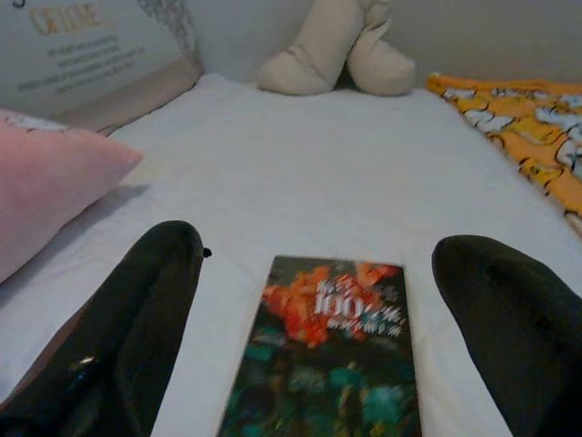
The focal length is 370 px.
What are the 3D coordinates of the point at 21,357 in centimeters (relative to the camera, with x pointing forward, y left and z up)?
(30.7, 22.3, -11.6)

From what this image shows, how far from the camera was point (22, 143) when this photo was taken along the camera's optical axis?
0.392 metres

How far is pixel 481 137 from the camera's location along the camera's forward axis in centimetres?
79.8

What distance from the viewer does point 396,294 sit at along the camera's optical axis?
36.5 cm

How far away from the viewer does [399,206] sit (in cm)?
53.8

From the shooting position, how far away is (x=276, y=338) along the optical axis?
0.318m

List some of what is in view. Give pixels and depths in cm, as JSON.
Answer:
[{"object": "grey patterned cushion", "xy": [86, 50], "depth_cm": 75.5}, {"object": "book", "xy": [327, 350], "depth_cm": 30.8}]

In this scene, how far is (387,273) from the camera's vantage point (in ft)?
1.282

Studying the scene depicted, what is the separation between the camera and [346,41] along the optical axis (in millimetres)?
1044

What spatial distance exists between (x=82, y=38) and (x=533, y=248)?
2.859ft

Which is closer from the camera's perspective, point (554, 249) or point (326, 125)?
point (554, 249)

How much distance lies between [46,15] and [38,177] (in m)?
0.457

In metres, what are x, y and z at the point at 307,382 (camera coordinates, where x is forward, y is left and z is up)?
(0.284, -0.013, -0.127)

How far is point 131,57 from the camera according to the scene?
888 mm

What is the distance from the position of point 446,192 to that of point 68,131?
53.3 centimetres

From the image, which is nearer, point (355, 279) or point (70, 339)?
point (70, 339)

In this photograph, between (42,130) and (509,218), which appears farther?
(509,218)

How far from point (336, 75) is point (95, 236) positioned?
0.872 m
